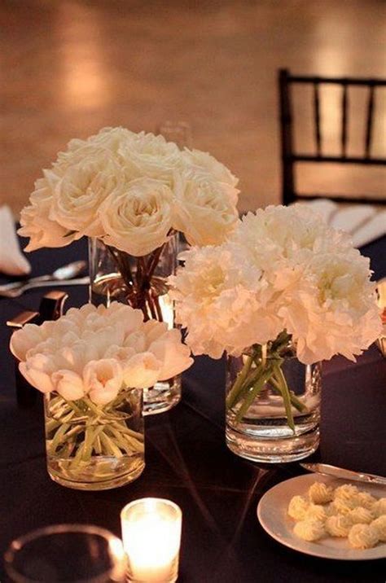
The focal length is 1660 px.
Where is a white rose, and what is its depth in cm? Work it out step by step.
Pixel: (85, 192)
Edge pixels: (67, 228), (107, 151)
Apparent size = √((107 − 67)² + (228 − 151)²) = 87 px
Real size ≈ 9.6 cm
Distance = focal length × real size / apparent size = 1660 × 9.6 / 87 = 183.2 cm
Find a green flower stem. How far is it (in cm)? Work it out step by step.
Pixel: (285, 396)
Edge pixels: (277, 365), (294, 432)
Apparent size = √((294 − 277)² + (432 − 365)²) = 69 px
Real size ≈ 7.5 cm
Distance = focal length × real size / apparent size = 1660 × 7.5 / 69 = 180.4 cm
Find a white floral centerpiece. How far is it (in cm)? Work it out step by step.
Pixel: (133, 218)
Edge pixels: (102, 130), (180, 396)
Apparent size = √((180 − 102)² + (396 − 130)²) = 277 px
Real size ≈ 31.1 cm
Distance = focal length × real size / apparent size = 1660 × 31.1 / 277 = 186.4 cm
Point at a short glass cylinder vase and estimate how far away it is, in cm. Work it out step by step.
Pixel: (141, 296)
Edge pixels: (125, 252), (170, 407)
Apparent size = √((170 − 125)² + (407 − 252)²) = 161 px
Real size ≈ 19.1 cm
Distance = focal length × real size / apparent size = 1660 × 19.1 / 161 = 196.9 cm
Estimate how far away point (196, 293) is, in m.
1.721
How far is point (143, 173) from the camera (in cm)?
184.7
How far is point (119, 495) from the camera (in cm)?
176.5
